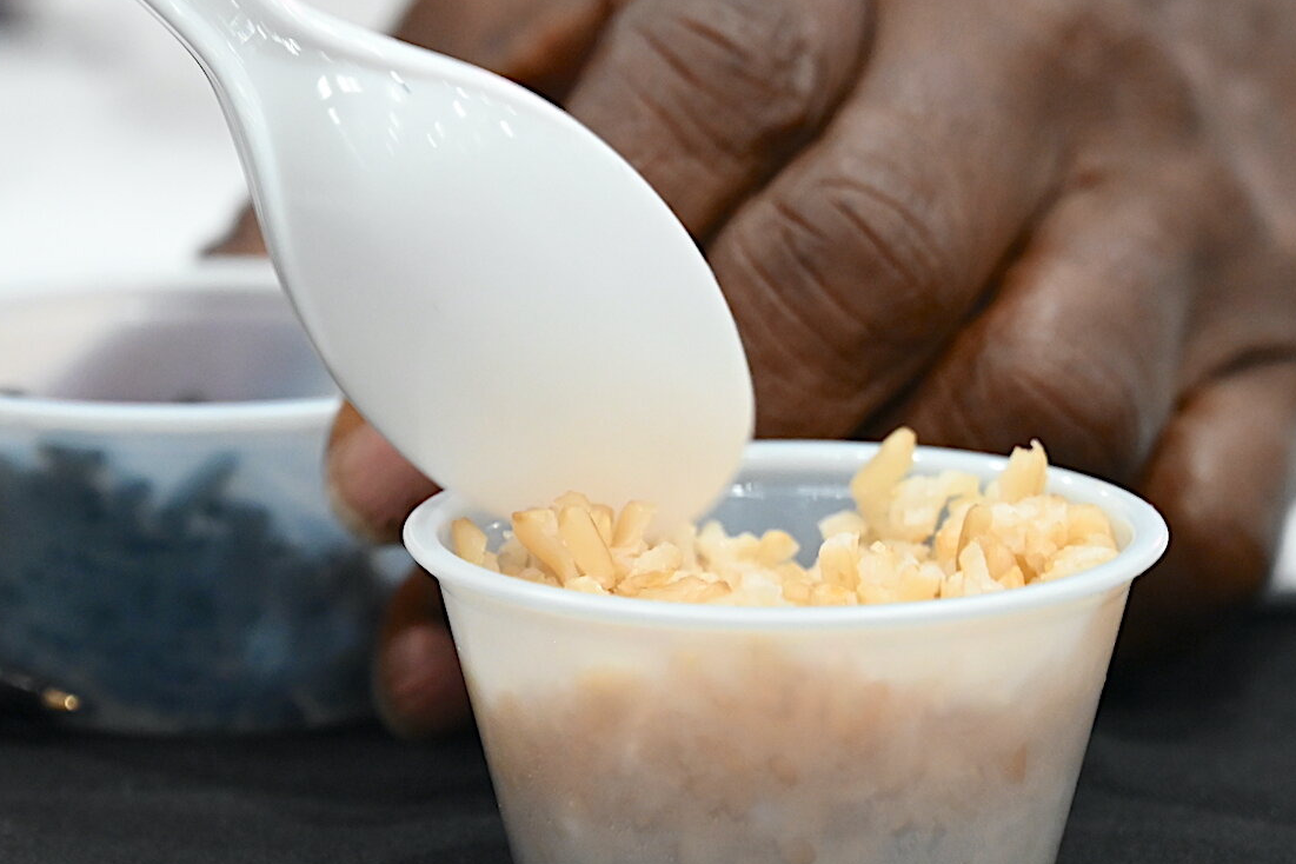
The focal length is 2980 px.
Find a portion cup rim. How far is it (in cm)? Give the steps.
Position in the image: (808, 619)
Opposite edges: (427, 569), (1167, 540)
Size in pixels = √((1167 − 427)² + (569 − 540)²) = 741 px
Physical size ≈ 6.3 cm
Distance = focal length × physical size ÷ size in pixels = 2980 × 6.3 ÷ 741 = 25.3 cm
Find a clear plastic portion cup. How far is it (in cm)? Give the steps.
Position in the image: (785, 732)
Opposite edges: (484, 744), (1094, 710)
Size in pixels = √((1094 − 484)² + (744 − 710)²) = 611 px
Physical size ≈ 5.2 cm
Distance = focal length × physical size ÷ size in pixels = 2980 × 5.2 ÷ 611 = 25.4 cm
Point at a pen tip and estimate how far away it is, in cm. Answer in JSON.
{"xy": [25, 697], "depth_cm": 31.1}
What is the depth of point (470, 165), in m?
0.268
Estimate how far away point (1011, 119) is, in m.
0.324
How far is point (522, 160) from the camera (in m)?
0.269
